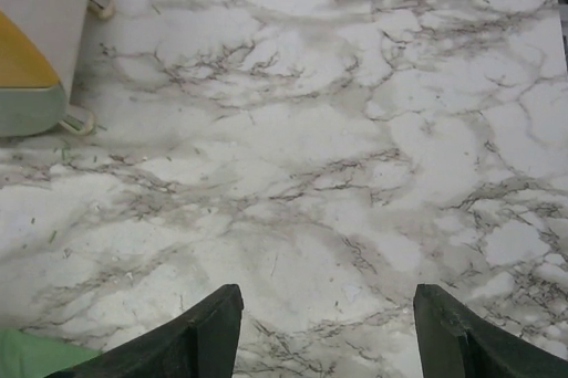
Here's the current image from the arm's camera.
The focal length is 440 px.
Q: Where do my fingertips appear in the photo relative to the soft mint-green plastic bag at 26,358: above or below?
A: above
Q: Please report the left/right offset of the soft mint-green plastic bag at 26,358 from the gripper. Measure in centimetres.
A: 23.4 cm to the left
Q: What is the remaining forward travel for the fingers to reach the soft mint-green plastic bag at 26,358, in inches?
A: 2.3 in
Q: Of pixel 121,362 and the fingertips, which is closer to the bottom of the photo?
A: pixel 121,362
